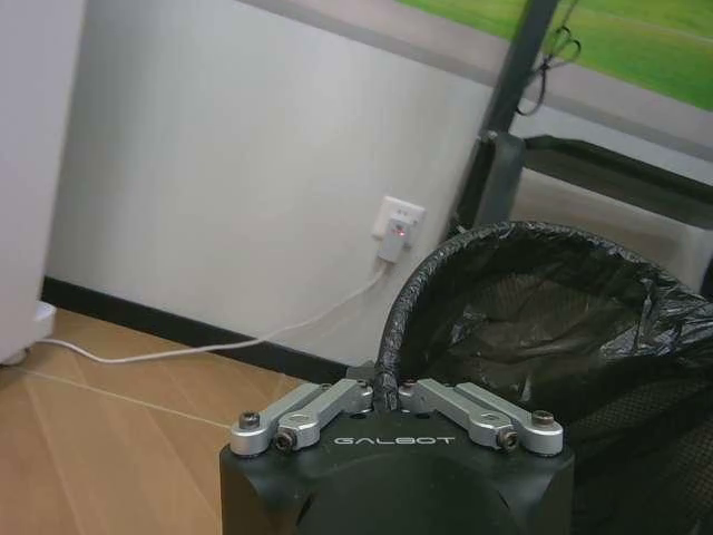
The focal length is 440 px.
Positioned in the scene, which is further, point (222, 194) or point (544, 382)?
point (222, 194)

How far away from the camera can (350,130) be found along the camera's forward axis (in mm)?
855

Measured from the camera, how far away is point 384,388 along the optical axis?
0.575ft

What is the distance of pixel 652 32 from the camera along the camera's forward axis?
81.1cm

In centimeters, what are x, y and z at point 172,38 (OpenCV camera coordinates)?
(-34.9, -44.2, 81.6)

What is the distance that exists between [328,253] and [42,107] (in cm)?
52.1

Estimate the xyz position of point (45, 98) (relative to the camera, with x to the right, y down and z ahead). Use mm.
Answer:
(-403, -225, 559)

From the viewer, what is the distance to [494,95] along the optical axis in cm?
72.2

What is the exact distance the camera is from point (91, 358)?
800 mm

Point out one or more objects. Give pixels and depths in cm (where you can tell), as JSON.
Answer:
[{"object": "wall socket", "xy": [403, 208], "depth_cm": 88.1}, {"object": "white cable", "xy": [162, 354]}]

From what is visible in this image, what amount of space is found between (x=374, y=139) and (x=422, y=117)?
4.00 inches

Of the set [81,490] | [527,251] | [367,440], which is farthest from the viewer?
[81,490]

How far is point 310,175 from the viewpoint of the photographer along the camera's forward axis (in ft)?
2.872

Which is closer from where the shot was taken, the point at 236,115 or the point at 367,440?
the point at 367,440

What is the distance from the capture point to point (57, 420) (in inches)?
24.97

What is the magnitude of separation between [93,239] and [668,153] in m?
1.184

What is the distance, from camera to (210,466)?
64.2 centimetres

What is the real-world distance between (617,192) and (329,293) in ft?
1.867
